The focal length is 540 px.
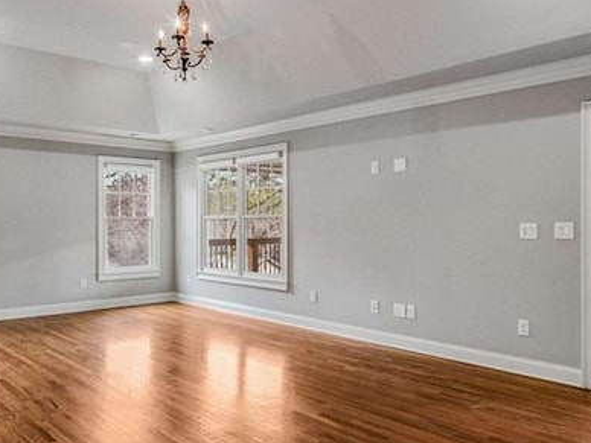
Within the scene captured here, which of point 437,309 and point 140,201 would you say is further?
point 140,201

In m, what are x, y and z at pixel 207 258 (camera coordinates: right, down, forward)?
(-1.31, 0.55, 7.89)

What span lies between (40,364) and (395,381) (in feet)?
9.95

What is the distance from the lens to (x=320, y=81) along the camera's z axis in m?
5.35

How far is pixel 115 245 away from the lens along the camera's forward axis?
7782 millimetres

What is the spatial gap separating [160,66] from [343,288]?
10.7 feet

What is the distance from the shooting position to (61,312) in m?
7.02

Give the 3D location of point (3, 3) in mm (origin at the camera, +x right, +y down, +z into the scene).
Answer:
(-2392, -1788, 4288)

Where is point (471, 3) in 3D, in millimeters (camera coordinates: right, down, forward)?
(1192, -1497, 4064)

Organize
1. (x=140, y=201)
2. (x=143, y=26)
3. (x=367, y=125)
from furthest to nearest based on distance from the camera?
(x=140, y=201) > (x=367, y=125) > (x=143, y=26)

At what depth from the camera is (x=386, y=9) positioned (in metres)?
4.41

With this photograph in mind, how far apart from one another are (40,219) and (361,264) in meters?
4.26

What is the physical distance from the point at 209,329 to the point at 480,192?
323 centimetres

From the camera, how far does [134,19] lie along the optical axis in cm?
473

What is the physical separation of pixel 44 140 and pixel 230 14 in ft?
11.8

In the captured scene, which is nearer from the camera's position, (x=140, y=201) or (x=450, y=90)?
(x=450, y=90)

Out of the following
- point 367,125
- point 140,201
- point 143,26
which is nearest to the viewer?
point 143,26

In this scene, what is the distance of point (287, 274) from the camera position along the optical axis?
6.63 meters

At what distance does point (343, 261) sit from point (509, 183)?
6.26 ft

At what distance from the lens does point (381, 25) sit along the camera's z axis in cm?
454

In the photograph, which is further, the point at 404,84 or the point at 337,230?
the point at 337,230

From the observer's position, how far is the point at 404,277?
550 centimetres

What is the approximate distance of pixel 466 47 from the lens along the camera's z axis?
14.3 ft
